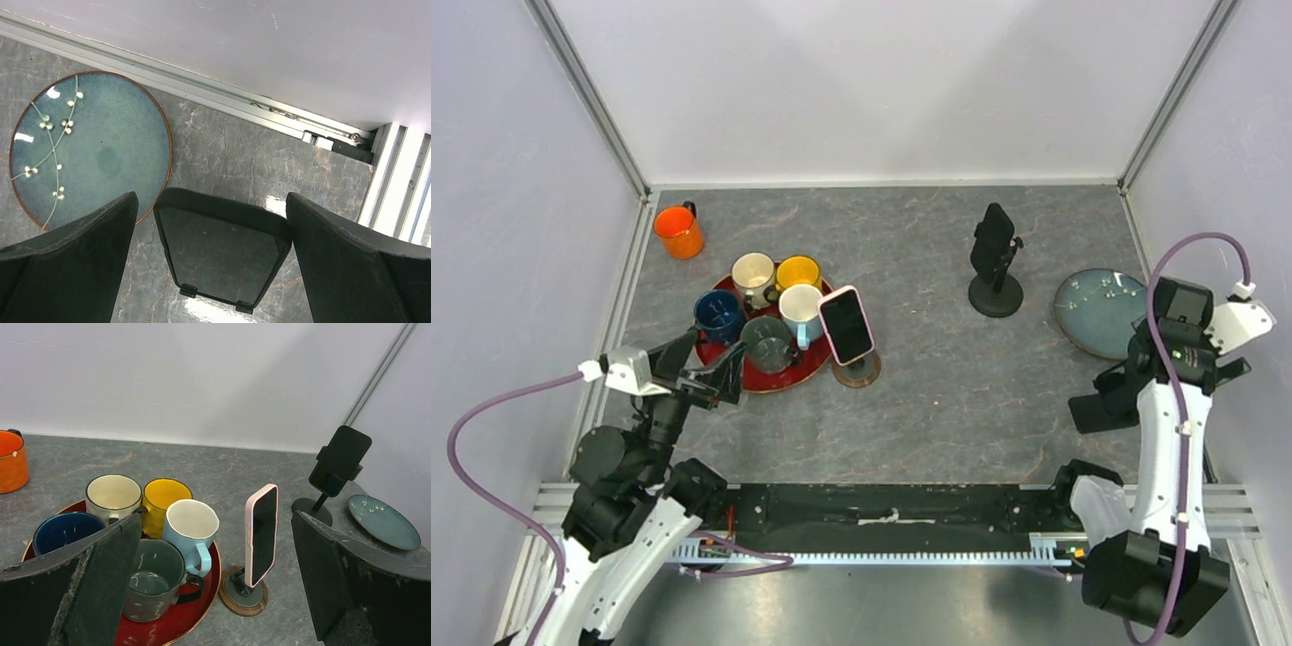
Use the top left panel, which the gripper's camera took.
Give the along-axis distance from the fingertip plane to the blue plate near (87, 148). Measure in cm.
15.7 cm.
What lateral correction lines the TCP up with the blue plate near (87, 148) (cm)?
Left by 16.2 cm.
